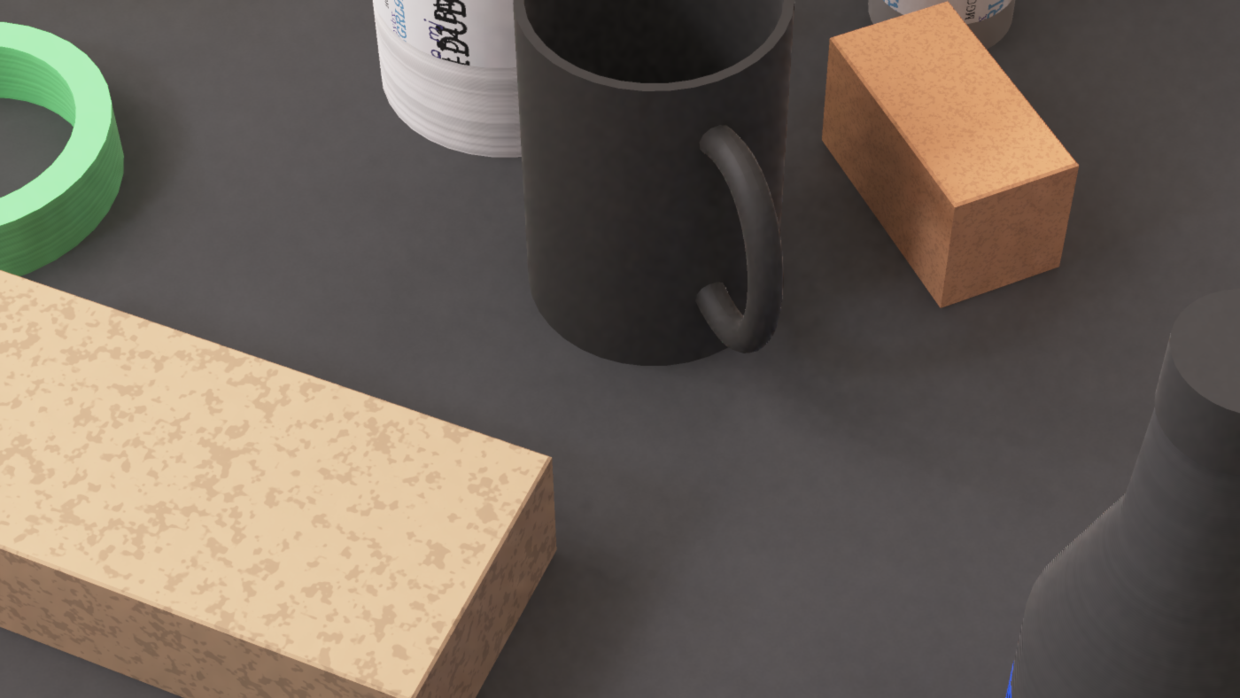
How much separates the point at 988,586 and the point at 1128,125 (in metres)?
0.196

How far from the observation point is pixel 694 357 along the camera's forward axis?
72.8 centimetres

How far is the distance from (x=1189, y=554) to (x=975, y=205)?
0.892 feet

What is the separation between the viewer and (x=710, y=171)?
668mm

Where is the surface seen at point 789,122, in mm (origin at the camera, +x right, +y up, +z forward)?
(57, 75, 796)

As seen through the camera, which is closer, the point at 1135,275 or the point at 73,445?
the point at 73,445

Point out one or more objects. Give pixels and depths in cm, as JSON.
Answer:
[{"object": "box", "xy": [947, 153], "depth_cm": 72.0}]

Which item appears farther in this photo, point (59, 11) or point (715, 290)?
point (59, 11)

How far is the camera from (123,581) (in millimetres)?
623

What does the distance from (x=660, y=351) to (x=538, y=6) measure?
111 mm

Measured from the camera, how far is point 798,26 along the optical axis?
0.827 m

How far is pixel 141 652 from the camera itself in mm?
642

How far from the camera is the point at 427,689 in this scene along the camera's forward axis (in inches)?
23.93

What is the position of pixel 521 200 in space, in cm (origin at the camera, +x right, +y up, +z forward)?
(-3.2, 4.8, 77.4)

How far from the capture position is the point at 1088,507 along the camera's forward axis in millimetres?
692

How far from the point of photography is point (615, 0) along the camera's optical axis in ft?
2.339

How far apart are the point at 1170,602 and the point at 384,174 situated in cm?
38.5
